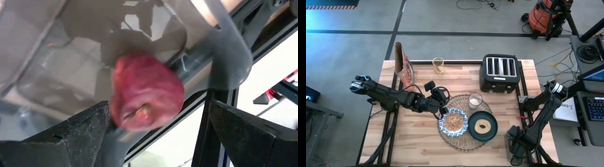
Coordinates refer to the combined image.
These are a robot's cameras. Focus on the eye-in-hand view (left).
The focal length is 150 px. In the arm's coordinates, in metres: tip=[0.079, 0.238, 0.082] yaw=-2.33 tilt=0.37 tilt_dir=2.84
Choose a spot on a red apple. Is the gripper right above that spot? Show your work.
Red apple: pixel (147, 97)
Where the gripper would land: (160, 102)
Error right in the image ≈ -0.010 m
Error up in the image ≈ 0.005 m
Image right, in the arm's axes = (cos(yaw), sin(yaw)) = (cos(-2.33), sin(-2.33)) = (-0.688, -0.725)
Image up, in the arm's axes = (-sin(yaw), cos(yaw)) = (0.725, -0.688)
Move = error right × image right + error up × image up = -0.010 × (-0.688, -0.725) + 0.005 × (0.725, -0.688) = (0.011, 0.004) m
Target = tip + move = (0.079, 0.238) + (0.011, 0.004) = (0.090, 0.242) m
Length of the move = √(0.011² + 0.004²) = 0.012 m
Lined up (within 0.02 m)? 0.012 < 0.02, so yes
